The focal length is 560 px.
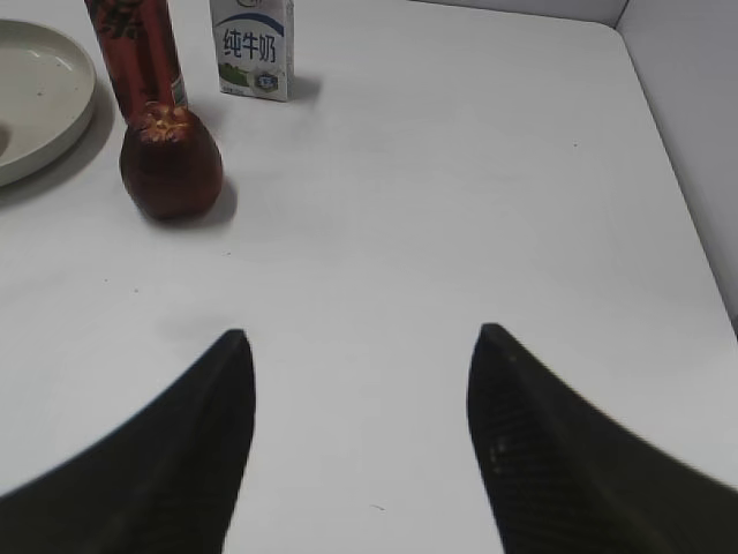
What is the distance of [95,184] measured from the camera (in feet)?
1.500

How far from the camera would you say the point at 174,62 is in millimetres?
445

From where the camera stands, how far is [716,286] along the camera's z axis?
15.84 inches

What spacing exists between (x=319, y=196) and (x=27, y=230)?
0.220 meters

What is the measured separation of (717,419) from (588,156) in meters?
0.235

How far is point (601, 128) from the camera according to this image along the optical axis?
0.511 m

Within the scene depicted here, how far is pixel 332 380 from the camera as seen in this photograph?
35.7 cm

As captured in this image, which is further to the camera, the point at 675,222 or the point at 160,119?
the point at 675,222

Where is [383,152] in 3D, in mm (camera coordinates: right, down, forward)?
(10, -89, 487)

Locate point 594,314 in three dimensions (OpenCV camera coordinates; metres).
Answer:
(0.151, 0.040, 0.385)

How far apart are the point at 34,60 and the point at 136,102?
16.7cm

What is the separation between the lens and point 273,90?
52.0 centimetres

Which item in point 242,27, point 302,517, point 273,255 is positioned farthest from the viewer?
point 242,27

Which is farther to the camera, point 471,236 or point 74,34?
point 74,34

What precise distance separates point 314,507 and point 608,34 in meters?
0.564

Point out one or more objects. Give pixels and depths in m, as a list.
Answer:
- wall (692, 139): 0.470 m

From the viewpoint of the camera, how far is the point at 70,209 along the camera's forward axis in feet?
1.446

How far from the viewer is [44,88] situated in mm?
513
